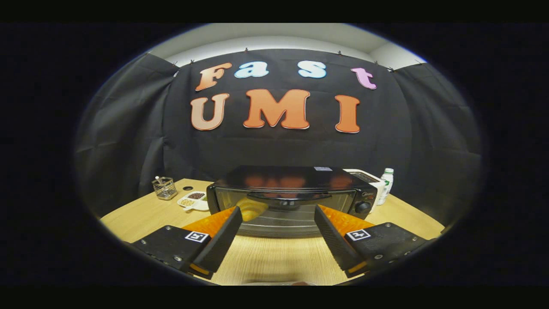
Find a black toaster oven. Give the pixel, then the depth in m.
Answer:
(291, 195), 0.240 m

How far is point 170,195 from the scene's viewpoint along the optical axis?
1.514 feet

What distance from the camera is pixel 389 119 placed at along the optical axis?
0.65 m

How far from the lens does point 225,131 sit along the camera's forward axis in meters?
0.76

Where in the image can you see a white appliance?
[369,178]

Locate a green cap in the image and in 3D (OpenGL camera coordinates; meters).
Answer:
[389, 171], at (0.430, -0.062, -0.403)

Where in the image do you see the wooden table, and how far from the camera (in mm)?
(274, 257), 232 mm

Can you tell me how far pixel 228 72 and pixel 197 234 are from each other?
989 mm

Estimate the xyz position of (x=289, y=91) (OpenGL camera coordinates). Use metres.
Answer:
(0.064, 0.425, -0.699)

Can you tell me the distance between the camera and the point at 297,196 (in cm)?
23.8

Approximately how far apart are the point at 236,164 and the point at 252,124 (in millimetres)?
284

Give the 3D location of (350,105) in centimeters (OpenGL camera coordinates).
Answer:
(42.7, 34.8, -68.3)

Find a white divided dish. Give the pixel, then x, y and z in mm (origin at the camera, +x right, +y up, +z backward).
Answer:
[194,200], at (-356, -211, -475)

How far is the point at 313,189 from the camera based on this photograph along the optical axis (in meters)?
0.26

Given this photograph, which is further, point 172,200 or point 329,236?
point 172,200

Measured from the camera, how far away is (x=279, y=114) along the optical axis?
72.6 cm

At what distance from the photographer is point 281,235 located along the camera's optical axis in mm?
292

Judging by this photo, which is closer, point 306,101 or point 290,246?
point 290,246

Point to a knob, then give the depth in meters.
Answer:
[363, 207], 0.226 meters

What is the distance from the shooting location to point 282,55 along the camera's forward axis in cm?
66.0

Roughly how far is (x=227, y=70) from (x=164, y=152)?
0.83 metres

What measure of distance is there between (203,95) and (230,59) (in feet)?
1.25
